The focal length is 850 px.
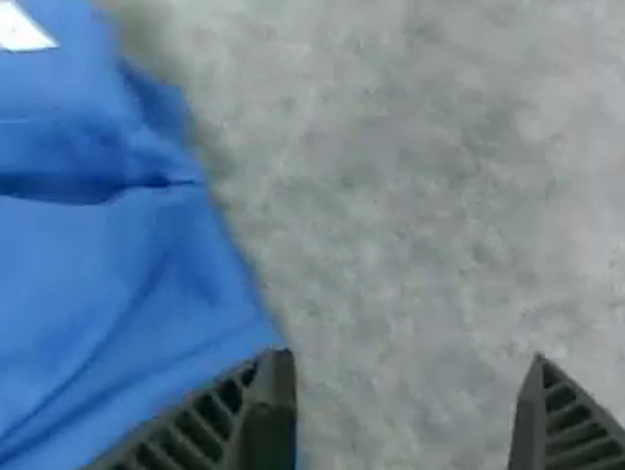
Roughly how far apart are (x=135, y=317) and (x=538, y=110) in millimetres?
138

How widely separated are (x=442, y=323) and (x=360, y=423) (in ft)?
0.124

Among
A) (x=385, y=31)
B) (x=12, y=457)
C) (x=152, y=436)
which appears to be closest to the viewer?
(x=152, y=436)

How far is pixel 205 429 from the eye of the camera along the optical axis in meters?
0.110

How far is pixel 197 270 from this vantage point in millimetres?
249

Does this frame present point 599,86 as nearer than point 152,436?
No

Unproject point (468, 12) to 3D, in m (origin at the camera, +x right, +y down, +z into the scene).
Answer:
(0.050, -0.072, 0.273)

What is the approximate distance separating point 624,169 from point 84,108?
0.161 metres

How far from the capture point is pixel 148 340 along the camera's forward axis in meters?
0.245

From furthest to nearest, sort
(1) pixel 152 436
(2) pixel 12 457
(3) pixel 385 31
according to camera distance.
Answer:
(3) pixel 385 31 → (2) pixel 12 457 → (1) pixel 152 436

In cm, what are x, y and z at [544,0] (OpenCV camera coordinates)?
(7.5, -7.5, 27.2)

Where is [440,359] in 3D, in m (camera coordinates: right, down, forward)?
(0.038, 0.036, 0.249)

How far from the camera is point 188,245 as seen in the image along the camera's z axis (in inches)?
9.77

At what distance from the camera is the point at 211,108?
0.892ft

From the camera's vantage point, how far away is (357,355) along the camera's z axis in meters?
0.252

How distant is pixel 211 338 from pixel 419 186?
7.8 centimetres

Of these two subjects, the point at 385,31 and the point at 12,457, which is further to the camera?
the point at 385,31

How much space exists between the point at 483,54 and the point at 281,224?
0.085 m

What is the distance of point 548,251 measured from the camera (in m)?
0.254

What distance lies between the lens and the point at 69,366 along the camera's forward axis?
0.246m

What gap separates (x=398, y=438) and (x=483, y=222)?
0.069 m

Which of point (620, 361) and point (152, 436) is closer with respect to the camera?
point (152, 436)

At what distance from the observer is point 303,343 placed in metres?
0.254
